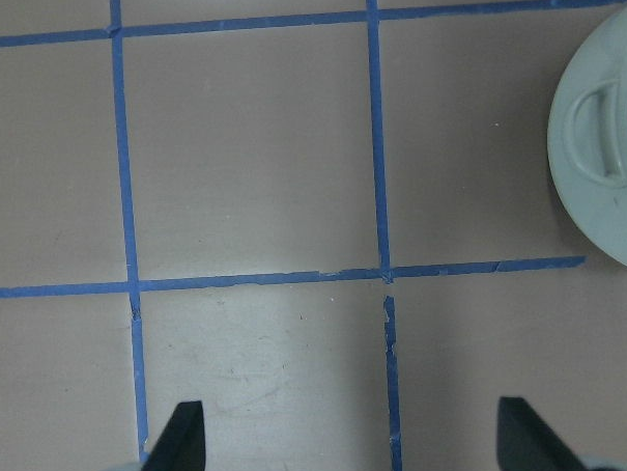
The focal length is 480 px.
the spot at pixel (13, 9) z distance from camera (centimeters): 44.7
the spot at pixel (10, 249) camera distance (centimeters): 45.4
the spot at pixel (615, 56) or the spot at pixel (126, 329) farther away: spot at pixel (126, 329)
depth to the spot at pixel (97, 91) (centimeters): 44.9
